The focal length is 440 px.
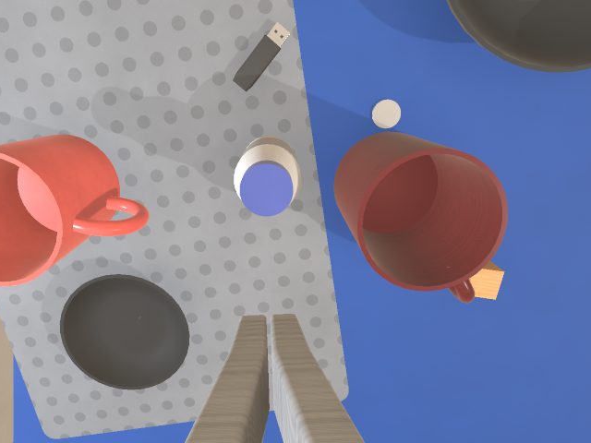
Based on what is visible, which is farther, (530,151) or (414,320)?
(414,320)

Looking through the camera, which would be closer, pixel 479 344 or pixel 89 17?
pixel 89 17

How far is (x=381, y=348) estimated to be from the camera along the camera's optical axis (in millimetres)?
391

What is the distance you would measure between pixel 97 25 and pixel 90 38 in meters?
0.011

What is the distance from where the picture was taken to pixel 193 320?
0.376 meters

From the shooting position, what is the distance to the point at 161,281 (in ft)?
1.196

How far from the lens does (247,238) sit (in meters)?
0.357

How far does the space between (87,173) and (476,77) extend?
28.5 centimetres

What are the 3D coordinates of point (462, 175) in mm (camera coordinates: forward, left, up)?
(292, -107, 29)

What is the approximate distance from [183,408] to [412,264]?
0.255 metres

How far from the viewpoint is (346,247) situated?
363 millimetres

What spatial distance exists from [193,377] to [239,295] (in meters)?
0.091

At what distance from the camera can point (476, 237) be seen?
0.275 metres

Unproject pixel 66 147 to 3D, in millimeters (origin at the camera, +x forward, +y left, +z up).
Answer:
(294, 158, 51)

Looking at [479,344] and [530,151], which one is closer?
[530,151]

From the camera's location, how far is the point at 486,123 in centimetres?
34.0

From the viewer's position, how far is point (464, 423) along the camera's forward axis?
416mm
